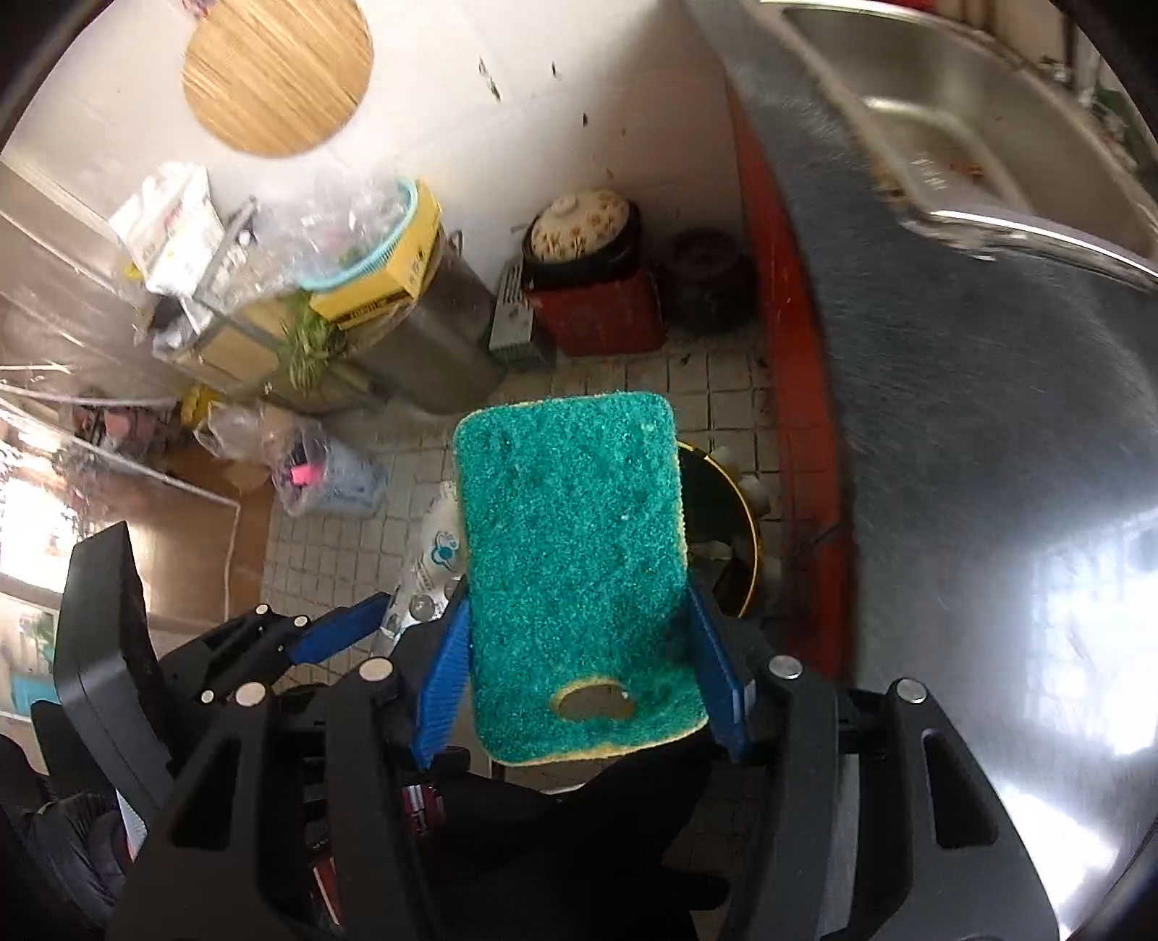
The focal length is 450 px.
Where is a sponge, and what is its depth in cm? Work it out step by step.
Position in the image: (572, 511)
Endpoints: (469, 590), (686, 567)
Span in the image = √((686 - 469)² + (590 - 567)²) = 218 px
Actual span ≈ 5.4 cm
Distance = focal length × actual span / span in the image = 450 × 5.4 / 218 = 11.1 cm
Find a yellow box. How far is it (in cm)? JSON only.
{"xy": [399, 279], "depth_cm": 76.9}
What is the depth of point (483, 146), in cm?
75.0
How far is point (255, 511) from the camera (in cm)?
146.6
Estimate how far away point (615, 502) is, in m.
0.109
